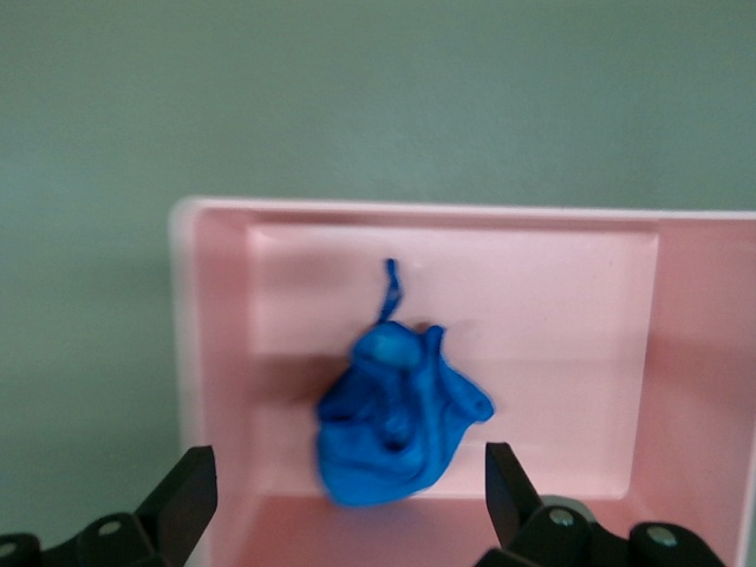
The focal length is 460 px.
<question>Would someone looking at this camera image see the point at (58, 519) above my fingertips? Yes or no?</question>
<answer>No</answer>
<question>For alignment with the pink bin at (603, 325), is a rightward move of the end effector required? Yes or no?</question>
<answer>Yes</answer>
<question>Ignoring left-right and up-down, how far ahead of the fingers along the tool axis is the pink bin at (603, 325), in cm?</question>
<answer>17.8 centimetres</answer>
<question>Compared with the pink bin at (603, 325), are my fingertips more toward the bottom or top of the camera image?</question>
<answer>Bottom</answer>
